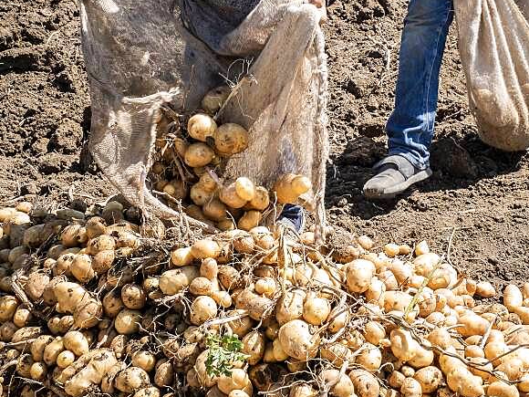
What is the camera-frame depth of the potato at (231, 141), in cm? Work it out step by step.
Opposite edges: (213, 139), (248, 139)
True size across the view: about 11.4 cm
Size in the image = 248 - 213 = 35 px
Focal length: about 910 px
Depth = focal length * true size / size in the image = 910 * 11.4 / 35 = 296.4 cm
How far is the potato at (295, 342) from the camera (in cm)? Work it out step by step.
Opposite edges: (297, 319), (298, 361)
True size across the view: about 11.0 cm
Size in the image = sqrt((298 - 297)^2 + (361 - 319)^2) = 42 px
Depth = focal length * true size / size in the image = 910 * 11.0 / 42 = 238.3 cm
